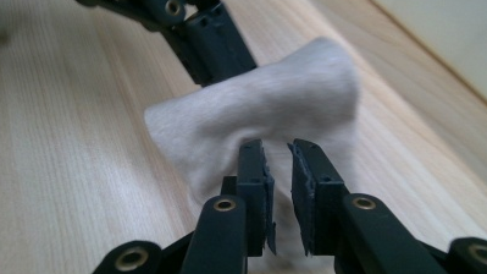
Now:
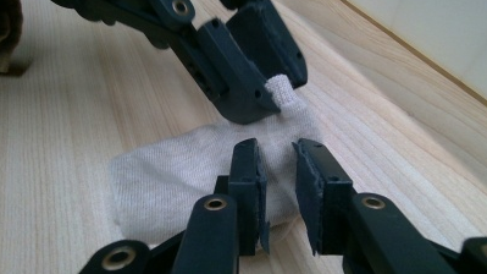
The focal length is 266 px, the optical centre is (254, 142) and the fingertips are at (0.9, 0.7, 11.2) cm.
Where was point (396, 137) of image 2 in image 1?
[392, 120]
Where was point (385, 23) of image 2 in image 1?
[384, 6]
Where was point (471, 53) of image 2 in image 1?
[464, 43]
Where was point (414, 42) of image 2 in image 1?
[411, 27]
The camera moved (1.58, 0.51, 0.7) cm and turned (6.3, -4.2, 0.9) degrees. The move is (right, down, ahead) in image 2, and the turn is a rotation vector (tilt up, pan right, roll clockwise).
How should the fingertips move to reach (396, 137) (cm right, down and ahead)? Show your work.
Same point in image 1: (392, 120)
Lens distortion: small
Without the rotation = (392, 120) rotated by (-6.3, 4.2, -0.9) degrees = (417, 147)
Shift in x = 417 - 396 = 21 px
Pixels from centre = 417 - 254 = 163 px
Depth = (focal length · move right - pixels from centre · move ahead) / shift = (266 · 1.58 - 163 · 0.7) / 21 = (420.28 - 114.1) / 21 = 306.18 / 21 = 14.6 cm
Right of the camera = (x - centre x) · depth / focal length = (396 - 254) · 14.6 / 266 = 7.8 cm
Down from the camera = (y - centre y) · depth / focal length = (137 - 142) · 14.6 / 266 = -0.3 cm
Offset = (right, down, depth) - fingertips = (7.8, -0.3, 14.6) - (0.9, 0.7, 11.2) = (6.9, -1.0, 3.4) cm
Between the fingers? no
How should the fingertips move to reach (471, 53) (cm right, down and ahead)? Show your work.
Same point in image 1: (464, 43)
Lens distortion: small
Without the rotation = (464, 43) rotated by (-6.3, 4.2, -0.9) degrees = (488, 67)
Shift in x = 488 - 471 = 17 px
Pixels from centre = 488 - 254 = 234 px
Depth = (focal length · move right - pixels from centre · move ahead) / shift = (266 · 1.58 - 234 · 0.7) / 17 = (420.28 - 163.8) / 17 = 256.48 / 17 = 15.1 cm
Right of the camera = (x - centre x) · depth / focal length = (471 - 254) · 15.1 / 266 = 12.3 cm
Down from the camera = (y - centre y) · depth / focal length = (53 - 142) · 15.1 / 266 = -5.1 cm
Offset = (right, down, depth) - fingertips = (12.3, -5.1, 15.1) - (0.9, 0.7, 11.2) = (11.4, -5.8, 3.9) cm
Between the fingers? no
